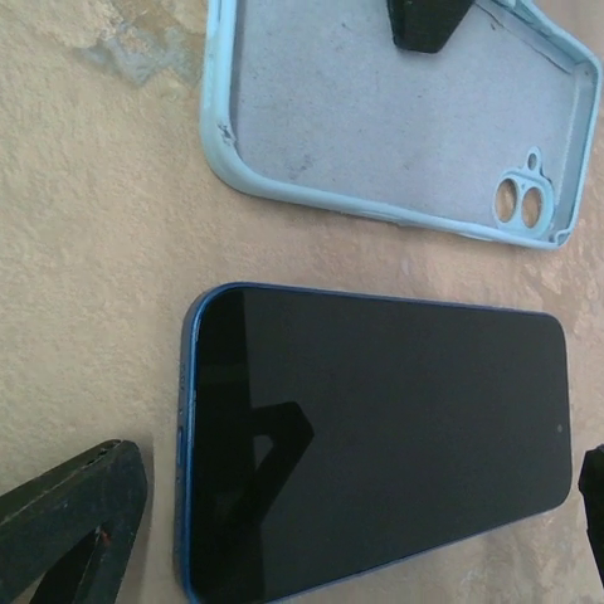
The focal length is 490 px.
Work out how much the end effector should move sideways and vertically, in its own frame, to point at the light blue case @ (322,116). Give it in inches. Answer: You'd move 0.4 inches left and 2.3 inches up.
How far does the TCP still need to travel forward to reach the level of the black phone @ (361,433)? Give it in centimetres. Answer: About 2.7 centimetres.
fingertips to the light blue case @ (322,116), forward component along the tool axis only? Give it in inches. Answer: 2.7 inches in the pointing direction.
